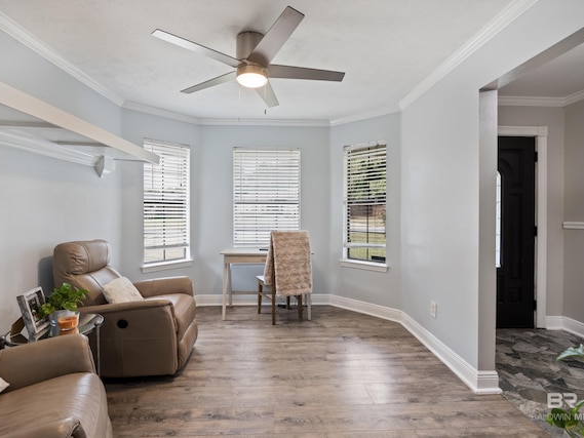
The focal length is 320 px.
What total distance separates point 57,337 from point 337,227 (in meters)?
3.36

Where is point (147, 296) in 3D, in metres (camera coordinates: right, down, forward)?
(-1.36, 0.73, 3.02)

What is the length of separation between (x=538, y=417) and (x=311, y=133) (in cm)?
370

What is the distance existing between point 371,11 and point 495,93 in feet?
3.55

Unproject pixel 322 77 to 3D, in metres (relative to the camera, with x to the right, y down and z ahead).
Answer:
(0.21, -0.97, 2.21)

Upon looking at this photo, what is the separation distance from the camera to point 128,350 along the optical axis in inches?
93.1

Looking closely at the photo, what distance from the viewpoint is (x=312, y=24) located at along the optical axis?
219 centimetres

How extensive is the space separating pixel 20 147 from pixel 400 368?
334 cm

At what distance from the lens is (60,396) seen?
1.42m

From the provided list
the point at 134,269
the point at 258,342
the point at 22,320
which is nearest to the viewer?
the point at 22,320

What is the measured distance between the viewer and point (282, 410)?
211cm

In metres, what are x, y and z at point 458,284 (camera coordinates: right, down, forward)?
(1.33, 0.53, 2.61)

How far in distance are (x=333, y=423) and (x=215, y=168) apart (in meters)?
3.42

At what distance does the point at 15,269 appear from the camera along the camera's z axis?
2276 millimetres

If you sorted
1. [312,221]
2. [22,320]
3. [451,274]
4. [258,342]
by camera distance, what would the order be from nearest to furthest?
[22,320] → [451,274] → [258,342] → [312,221]

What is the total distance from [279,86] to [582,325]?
3.97 meters

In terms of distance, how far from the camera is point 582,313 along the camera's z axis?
340cm

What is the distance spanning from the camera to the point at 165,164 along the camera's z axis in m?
4.16

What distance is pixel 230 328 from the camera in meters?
3.57

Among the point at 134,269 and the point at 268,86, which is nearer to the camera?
the point at 268,86

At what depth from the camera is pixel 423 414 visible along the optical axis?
208 centimetres

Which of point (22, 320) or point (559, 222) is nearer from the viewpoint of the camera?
point (22, 320)

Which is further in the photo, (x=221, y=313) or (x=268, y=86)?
(x=221, y=313)
